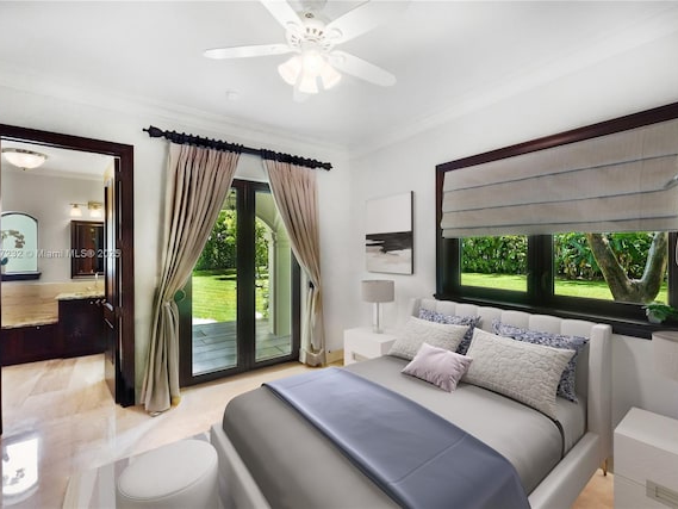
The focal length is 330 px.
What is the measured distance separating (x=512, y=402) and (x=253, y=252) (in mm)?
2827

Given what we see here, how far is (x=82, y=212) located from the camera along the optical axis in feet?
14.5

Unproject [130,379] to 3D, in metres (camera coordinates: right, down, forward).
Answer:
(-1.85, 1.11, 2.97)

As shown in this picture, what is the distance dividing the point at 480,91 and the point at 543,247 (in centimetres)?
139

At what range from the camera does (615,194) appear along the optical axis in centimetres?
200

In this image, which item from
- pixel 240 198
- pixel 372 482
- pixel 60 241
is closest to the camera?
pixel 372 482

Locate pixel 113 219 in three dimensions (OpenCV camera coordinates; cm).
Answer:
(-206, -32, 308)

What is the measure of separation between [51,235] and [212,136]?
2.67 metres

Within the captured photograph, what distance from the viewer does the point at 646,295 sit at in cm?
202

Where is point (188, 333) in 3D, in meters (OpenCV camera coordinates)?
(-1.50, 0.79, 3.33)

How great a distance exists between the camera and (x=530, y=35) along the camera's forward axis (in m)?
2.02

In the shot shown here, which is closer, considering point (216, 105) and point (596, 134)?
point (596, 134)

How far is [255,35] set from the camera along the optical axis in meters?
2.07

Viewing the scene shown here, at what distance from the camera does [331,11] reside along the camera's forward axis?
1.82m

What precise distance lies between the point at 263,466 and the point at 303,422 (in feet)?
0.87

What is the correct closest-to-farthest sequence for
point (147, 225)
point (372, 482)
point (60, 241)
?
point (372, 482)
point (147, 225)
point (60, 241)

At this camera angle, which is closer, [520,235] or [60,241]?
[520,235]

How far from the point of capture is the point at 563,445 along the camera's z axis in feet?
5.54

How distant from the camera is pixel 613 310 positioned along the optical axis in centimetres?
214

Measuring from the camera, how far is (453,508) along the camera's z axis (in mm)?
1112

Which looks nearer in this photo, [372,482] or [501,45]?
[372,482]

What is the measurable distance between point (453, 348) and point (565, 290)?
0.96 meters

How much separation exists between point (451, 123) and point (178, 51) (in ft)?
7.51
